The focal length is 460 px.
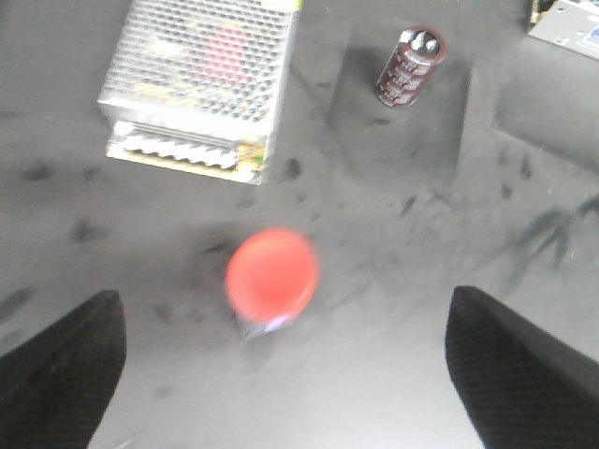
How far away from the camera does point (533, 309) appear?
0.964ft

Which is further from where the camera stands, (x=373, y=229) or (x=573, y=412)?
(x=373, y=229)

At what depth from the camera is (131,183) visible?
0.29 m

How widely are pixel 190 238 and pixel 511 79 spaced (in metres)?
0.26

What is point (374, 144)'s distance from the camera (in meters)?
0.32

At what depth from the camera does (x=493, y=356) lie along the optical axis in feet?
0.33

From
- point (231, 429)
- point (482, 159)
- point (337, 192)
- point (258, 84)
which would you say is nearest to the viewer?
point (231, 429)

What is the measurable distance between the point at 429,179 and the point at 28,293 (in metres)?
0.26

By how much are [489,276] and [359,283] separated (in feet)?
0.28

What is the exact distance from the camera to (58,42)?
1.040 feet

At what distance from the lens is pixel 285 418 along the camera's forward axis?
10.10 inches

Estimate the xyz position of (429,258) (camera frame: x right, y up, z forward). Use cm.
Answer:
(9.0, -3.5, 29.6)

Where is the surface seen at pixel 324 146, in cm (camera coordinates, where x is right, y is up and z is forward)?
(2.5, 4.0, 31.4)

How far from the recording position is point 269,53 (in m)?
0.29

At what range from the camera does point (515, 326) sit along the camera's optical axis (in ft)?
0.32

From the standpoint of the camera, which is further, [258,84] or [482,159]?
[482,159]

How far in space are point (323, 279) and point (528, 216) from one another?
0.488 feet

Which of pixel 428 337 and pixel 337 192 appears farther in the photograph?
pixel 337 192

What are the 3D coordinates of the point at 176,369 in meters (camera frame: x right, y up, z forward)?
(-0.062, -0.091, 0.258)

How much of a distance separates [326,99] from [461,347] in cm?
23.8

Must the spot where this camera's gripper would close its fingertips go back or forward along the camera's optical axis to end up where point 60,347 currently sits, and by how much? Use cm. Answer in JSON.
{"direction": "back", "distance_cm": 3.1}

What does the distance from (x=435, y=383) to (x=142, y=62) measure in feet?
0.84

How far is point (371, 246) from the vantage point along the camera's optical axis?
294mm

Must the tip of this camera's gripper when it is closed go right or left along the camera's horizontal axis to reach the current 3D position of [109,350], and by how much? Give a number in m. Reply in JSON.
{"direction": "left", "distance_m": 0.043}

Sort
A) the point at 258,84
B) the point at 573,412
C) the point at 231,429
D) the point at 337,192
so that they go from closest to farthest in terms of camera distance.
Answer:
the point at 573,412 → the point at 231,429 → the point at 258,84 → the point at 337,192

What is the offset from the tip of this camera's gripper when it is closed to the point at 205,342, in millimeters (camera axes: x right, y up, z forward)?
(-47, -49, 144)

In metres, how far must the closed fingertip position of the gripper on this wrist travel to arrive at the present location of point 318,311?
0.16
